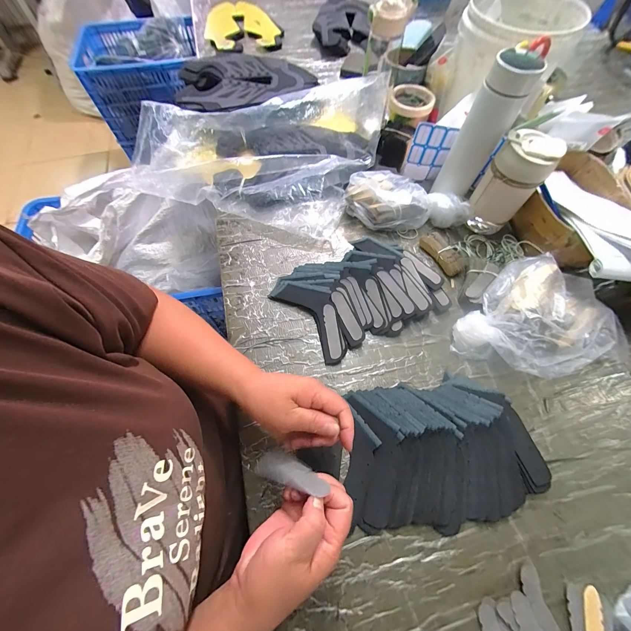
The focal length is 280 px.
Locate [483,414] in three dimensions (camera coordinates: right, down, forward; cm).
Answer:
(22.1, 13.0, 36.8)

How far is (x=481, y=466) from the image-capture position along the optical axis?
0.346 meters

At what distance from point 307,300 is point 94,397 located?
0.301 m

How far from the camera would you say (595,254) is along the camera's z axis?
0.393m

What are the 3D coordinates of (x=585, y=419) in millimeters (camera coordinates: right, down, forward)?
(373, 143, 387)

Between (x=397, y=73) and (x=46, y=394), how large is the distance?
77.6 cm

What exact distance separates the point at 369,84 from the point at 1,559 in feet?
2.402

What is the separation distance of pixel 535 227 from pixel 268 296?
1.493 ft

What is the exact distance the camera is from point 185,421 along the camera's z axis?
0.866ft

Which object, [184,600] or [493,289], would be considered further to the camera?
[493,289]

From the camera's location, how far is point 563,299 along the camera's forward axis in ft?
1.289

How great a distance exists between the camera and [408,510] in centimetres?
32.5

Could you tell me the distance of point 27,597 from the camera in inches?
5.95

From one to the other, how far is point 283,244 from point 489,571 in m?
0.529

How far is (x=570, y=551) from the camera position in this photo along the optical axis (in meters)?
0.321

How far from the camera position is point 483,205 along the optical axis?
1.578 feet

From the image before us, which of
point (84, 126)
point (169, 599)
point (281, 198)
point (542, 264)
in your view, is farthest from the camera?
point (84, 126)

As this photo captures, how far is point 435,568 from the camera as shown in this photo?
0.313 m

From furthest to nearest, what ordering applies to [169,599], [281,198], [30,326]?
[281,198]
[169,599]
[30,326]

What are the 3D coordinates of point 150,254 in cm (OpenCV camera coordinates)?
(-42.7, -15.8, 72.6)

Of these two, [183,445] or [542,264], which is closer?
[183,445]

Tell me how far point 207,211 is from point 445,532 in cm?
83.0

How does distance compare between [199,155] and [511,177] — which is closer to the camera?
[511,177]
